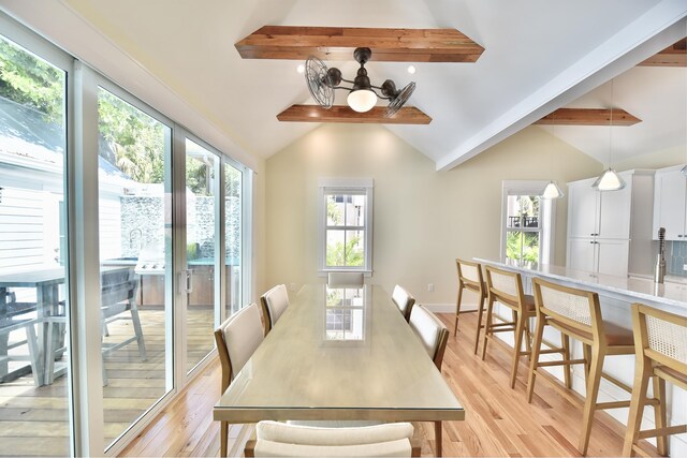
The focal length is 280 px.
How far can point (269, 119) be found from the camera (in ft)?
11.2

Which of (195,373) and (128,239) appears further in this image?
(195,373)

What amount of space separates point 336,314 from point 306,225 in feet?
9.18

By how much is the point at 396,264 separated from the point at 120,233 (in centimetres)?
360

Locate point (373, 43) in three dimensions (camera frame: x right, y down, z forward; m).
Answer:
(0.21, -1.32, 2.01)

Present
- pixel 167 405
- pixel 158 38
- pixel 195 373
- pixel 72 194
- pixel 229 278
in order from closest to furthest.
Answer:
pixel 72 194 < pixel 158 38 < pixel 167 405 < pixel 195 373 < pixel 229 278

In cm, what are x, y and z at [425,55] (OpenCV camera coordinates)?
(61, -128, 207)

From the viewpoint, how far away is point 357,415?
867 millimetres

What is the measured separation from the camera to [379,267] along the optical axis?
4.48 meters

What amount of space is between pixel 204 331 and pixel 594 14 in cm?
365

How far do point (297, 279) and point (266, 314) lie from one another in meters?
2.72

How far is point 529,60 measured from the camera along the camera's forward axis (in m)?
2.00

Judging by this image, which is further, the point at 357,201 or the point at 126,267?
the point at 357,201

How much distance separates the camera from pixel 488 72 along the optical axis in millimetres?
2281

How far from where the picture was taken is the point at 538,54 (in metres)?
1.93

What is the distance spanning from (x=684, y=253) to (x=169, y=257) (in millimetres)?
5767

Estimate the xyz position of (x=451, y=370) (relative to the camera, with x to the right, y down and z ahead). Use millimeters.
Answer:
(989, 1299, 2578)

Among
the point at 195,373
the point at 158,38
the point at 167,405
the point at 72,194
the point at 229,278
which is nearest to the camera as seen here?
the point at 72,194

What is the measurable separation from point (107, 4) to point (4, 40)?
457mm

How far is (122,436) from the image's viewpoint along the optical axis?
63.6 inches

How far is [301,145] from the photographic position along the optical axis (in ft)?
14.5

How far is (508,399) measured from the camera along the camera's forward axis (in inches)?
84.6
